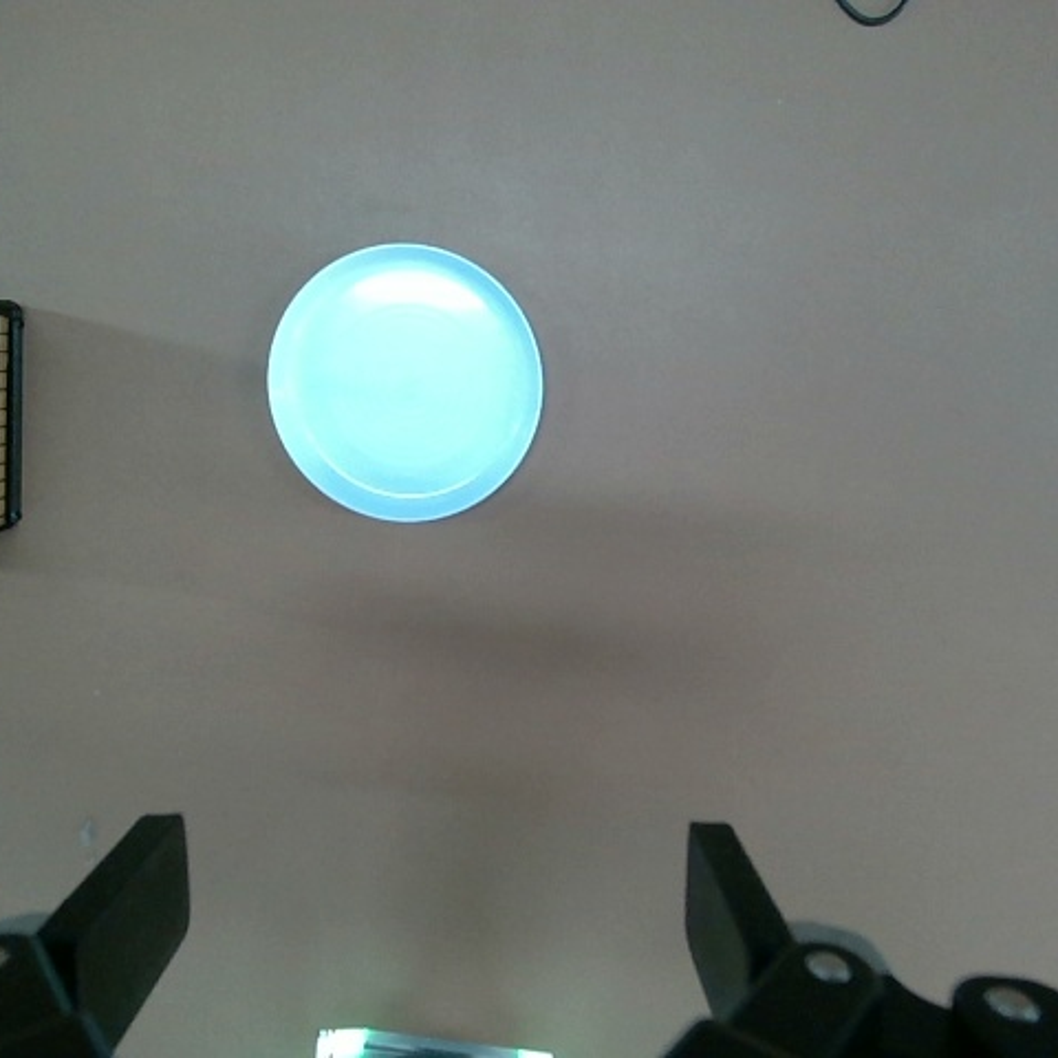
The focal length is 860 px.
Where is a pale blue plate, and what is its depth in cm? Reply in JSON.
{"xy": [404, 384], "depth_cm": 59.1}
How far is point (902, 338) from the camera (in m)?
0.579
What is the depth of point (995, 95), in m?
0.546
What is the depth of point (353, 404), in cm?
59.5
